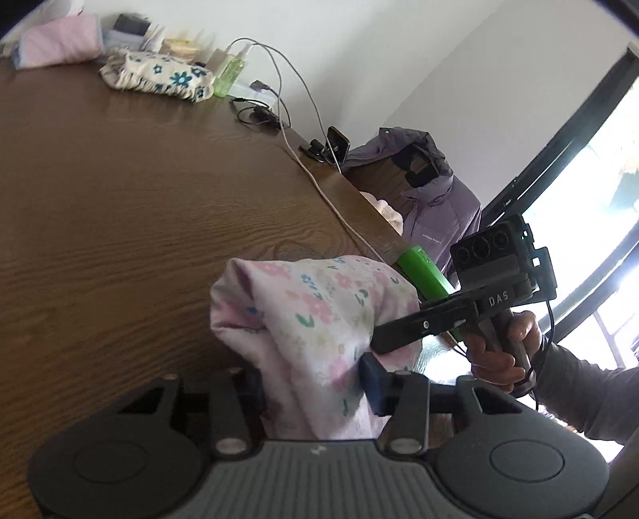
Query: Is the surface at 401,159 at less than 2 m from the camera? (yes/no)
Result: yes
Query: Which one is farther, camera-wise: the surface at 195,321 or the surface at 529,326?
Result: surface at 529,326
Query: How far does the camera sit from the surface at 110,214? [metres]
Result: 0.160
Query: Which is further off, the surface at 489,112 or the surface at 286,399?
Result: surface at 489,112
Query: Distance of the surface at 370,165 from the lens? [metres]
Result: 0.947
